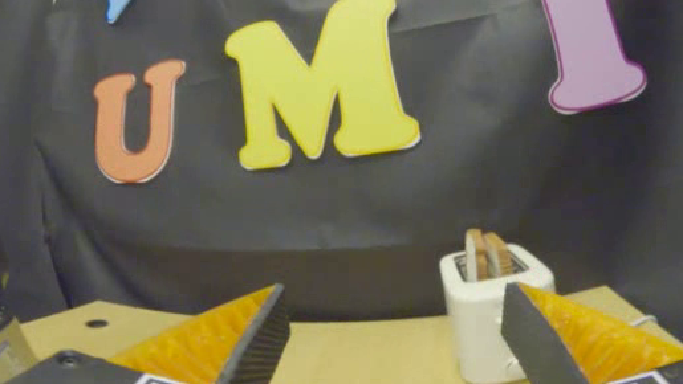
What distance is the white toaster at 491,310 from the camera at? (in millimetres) 444
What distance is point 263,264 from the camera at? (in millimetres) 846
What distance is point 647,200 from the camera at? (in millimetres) 561
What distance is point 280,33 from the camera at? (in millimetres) 794
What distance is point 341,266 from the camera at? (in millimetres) 780
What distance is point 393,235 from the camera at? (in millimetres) 730
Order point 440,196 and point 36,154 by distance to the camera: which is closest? point 440,196
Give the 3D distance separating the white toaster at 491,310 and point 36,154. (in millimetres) 1343
